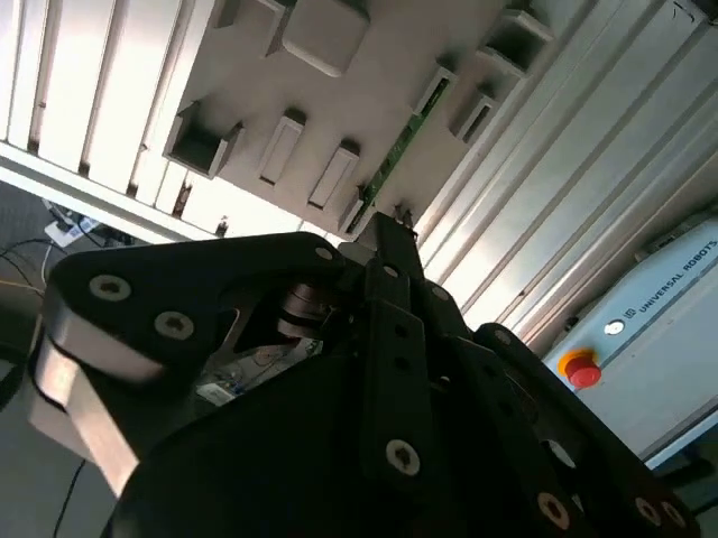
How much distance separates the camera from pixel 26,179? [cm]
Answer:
approx. 36.4 centimetres
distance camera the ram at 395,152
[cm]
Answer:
approx. 33.0 centimetres
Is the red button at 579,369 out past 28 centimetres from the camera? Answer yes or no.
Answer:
yes
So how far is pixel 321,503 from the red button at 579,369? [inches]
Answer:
approx. 15.7 inches
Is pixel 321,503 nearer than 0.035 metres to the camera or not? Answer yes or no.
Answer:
no
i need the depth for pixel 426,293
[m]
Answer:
approx. 0.130 metres
